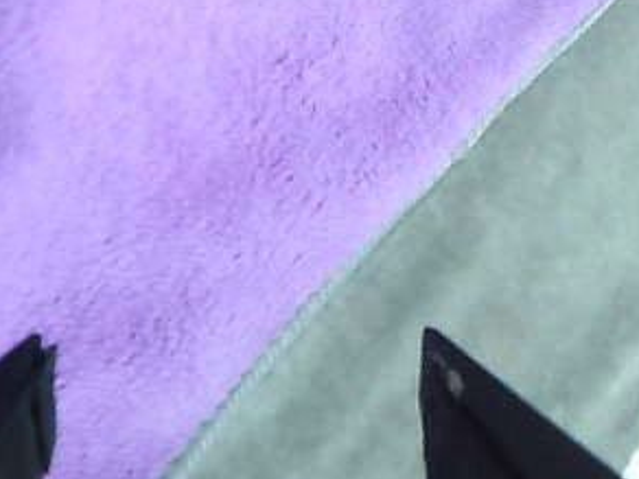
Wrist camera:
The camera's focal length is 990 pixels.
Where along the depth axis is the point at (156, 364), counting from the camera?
It's roughly 0.187 m from the lens.

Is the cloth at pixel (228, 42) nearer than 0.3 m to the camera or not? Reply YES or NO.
YES

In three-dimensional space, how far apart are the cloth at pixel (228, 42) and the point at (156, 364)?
I get 0.061 m.

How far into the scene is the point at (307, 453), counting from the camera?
Around 0.240 m.

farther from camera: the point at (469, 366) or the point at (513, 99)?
The point at (513, 99) is further away.

